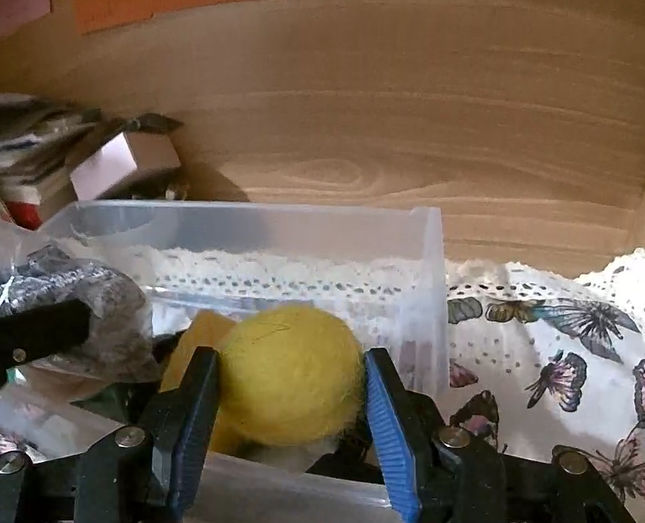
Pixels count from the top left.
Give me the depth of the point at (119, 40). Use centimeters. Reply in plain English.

Roughly 27.3cm from the viewpoint.

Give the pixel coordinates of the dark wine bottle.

There isn't a dark wine bottle in this view.

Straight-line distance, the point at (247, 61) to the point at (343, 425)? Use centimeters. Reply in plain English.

26.2cm or so.

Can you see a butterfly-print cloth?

yes

